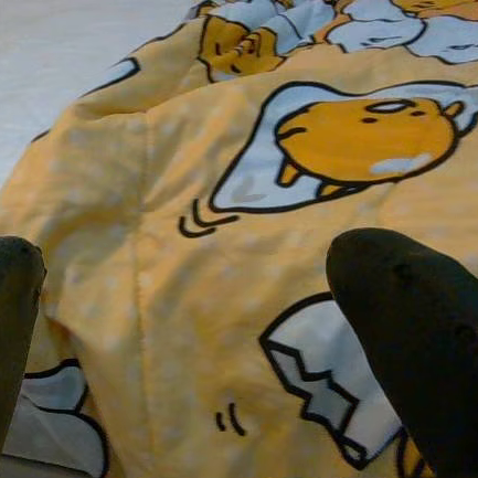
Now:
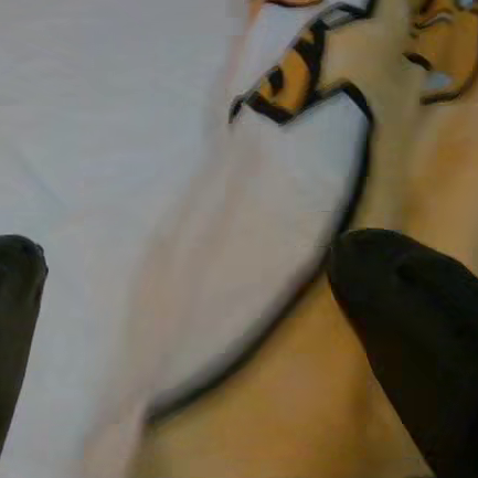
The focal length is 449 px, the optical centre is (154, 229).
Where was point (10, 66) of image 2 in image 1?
[38, 64]
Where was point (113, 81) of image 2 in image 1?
[93, 74]
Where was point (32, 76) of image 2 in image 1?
[49, 69]
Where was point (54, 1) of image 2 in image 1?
[74, 32]
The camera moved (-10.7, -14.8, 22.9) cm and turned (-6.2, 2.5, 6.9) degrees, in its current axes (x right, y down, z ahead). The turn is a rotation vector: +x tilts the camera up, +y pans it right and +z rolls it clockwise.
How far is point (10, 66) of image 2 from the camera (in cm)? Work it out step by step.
Match in image 1: (38, 64)
Lens distortion: small
With the camera's turn undone = (38, 64) rotated by (6.2, -2.5, -6.9) degrees = (-12, 21)
Shift in y = 21 - 66 = -45 px
Pixels from centre = 21 - 229 = -208 px
Depth = (focal length * move down - pixels from centre * move ahead) / shift = (449 * (-14.8) - (-208) * 22.9) / (-45) = (-6645.2 - (-4763.2)) / (-45) = -1882 / (-45) = 41.8 cm
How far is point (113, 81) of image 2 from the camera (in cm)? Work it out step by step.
Match in image 1: (93, 74)
Lens distortion: small
With the camera's turn undone = (93, 74) rotated by (6.2, -2.5, -6.9) degrees = (48, 26)
Shift in x = 48 - 113 = -65 px
Pixels from centre = 48 - 154 = -106 px
Depth = (focal length * move right - pixels from centre * move ahead) / shift = (449 * (-10.7) - (-106) * 22.9) / (-65) = (-4804.3 - (-2427.4)) / (-65) = -2376.9 / (-65) = 36.6 cm
